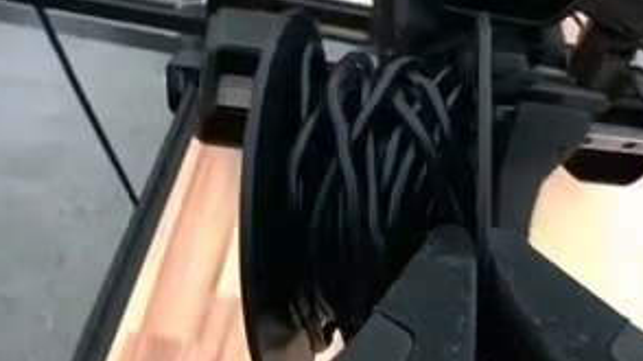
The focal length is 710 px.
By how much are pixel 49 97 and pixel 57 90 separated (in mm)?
25

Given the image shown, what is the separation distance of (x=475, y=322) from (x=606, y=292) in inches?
19.75

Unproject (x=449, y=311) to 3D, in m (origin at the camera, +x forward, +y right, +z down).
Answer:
(0.076, 0.014, 0.014)

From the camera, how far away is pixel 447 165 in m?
0.119

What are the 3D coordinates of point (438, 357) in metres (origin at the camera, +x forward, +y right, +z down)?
(0.066, 0.011, 0.016)

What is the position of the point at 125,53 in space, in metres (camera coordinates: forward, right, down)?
(1.808, -0.478, -0.316)

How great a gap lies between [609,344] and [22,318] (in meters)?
1.386

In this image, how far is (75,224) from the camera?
1.463 metres

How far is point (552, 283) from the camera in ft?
0.270

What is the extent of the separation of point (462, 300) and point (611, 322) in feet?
0.052

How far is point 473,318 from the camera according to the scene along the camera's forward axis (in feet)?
0.249

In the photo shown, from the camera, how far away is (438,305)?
0.252 ft

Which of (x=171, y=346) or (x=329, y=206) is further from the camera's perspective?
(x=171, y=346)

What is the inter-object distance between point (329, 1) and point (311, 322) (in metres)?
0.615

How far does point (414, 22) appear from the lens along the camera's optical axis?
21.2 cm

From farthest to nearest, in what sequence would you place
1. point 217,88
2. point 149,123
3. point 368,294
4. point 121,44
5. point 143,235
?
point 121,44 → point 149,123 → point 143,235 → point 217,88 → point 368,294

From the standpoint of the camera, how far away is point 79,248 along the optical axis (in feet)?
4.693

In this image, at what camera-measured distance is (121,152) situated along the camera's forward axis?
1598 millimetres

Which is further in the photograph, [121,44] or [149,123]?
[121,44]

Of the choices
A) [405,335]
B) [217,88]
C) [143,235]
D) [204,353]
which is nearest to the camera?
[405,335]

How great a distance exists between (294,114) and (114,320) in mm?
392

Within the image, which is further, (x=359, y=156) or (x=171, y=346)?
(x=171, y=346)

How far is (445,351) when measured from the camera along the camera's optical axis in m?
0.067
